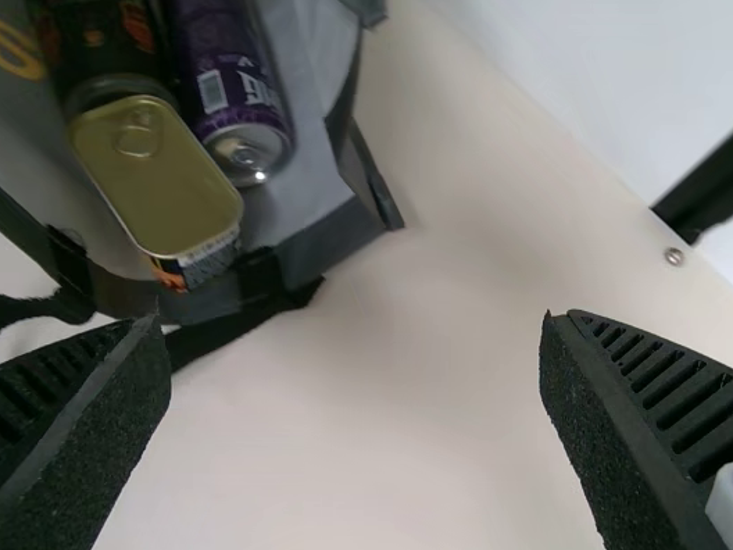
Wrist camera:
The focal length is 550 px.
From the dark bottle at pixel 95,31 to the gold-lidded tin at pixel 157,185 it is 96 millimetres.
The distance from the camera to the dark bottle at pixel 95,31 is 302 millimetres.
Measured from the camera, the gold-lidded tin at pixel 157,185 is 284 millimetres away.
